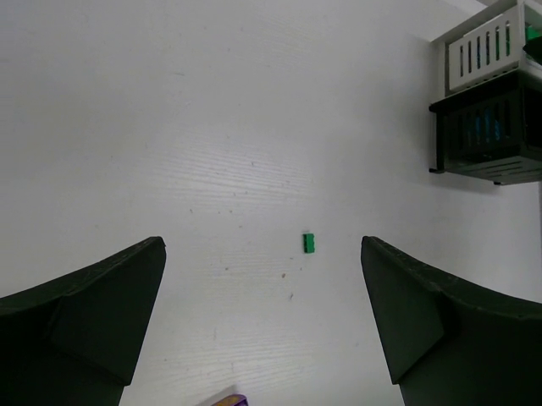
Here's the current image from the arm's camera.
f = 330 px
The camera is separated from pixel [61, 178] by 30 cm.
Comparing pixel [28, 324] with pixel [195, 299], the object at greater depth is pixel [195, 299].
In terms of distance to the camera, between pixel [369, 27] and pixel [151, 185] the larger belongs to pixel [369, 27].
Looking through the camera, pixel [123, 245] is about 32 cm away.
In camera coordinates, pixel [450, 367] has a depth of 8 cm.
